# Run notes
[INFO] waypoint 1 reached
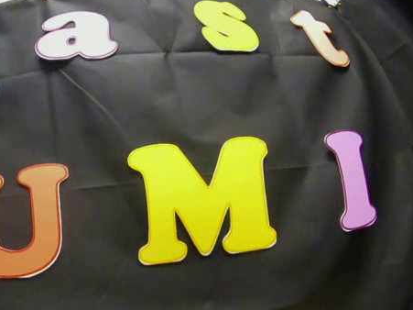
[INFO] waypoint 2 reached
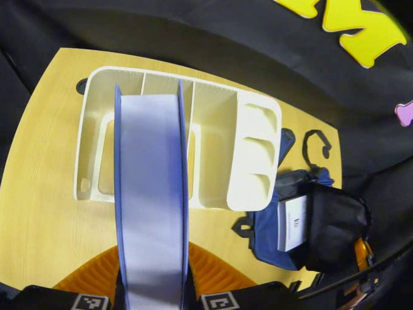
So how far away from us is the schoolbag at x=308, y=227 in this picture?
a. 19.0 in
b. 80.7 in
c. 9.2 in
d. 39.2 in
a. 19.0 in
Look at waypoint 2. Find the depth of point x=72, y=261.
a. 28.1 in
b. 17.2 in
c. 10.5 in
c. 10.5 in
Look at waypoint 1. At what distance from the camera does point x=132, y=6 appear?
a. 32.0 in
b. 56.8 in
a. 32.0 in
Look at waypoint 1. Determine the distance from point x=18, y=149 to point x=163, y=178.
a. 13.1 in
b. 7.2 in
a. 13.1 in
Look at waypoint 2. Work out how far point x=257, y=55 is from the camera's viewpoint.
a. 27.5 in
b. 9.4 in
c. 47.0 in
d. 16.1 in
d. 16.1 in
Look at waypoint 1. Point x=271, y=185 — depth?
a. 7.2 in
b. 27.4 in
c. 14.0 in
b. 27.4 in
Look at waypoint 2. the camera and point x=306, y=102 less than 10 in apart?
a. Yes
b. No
b. No
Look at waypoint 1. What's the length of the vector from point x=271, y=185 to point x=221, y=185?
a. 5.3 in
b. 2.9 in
a. 5.3 in
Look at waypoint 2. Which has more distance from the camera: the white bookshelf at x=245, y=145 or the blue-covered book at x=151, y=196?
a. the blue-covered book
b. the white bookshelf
b. the white bookshelf
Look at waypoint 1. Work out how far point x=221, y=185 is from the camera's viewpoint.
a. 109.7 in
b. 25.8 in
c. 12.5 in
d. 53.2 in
b. 25.8 in
